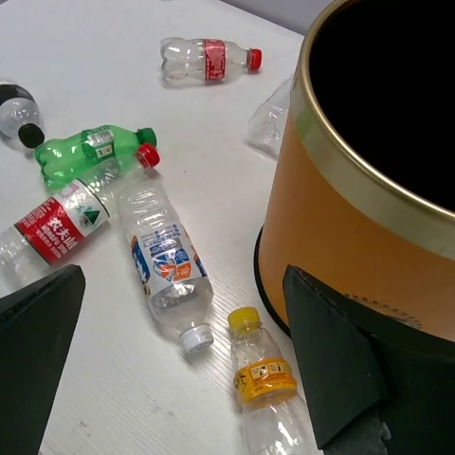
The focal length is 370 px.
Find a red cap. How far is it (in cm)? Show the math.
Position in the image: (147, 154)
Edge pixels: (140, 145), (155, 165)
Apparent size = √((155 - 140)² + (165 - 145)²) = 25 px
Physical size ≈ 3.1 cm
Distance from the camera = focal length × physical size / apparent size = 370 × 3.1 / 25 = 45.9 cm
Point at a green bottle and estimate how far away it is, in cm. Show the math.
Position in the image: (63, 158)
Edge pixels: (42, 168), (153, 130)
Apparent size = √((153 - 42)² + (168 - 130)²) = 117 px
Physical size ≈ 15.5 cm
Distance from the camera = focal length × physical size / apparent size = 370 × 15.5 / 117 = 49.0 cm
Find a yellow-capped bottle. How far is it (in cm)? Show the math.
Position in the image: (276, 414)
Edge pixels: (236, 389), (293, 377)
Apparent size = √((293 - 236)² + (389 - 377)²) = 58 px
Physical size ≈ 5.2 cm
Distance from the camera = focal length × physical size / apparent size = 370 × 5.2 / 58 = 33.2 cm
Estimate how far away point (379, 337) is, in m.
0.078
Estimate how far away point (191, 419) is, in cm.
36.1
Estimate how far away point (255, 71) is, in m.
0.603
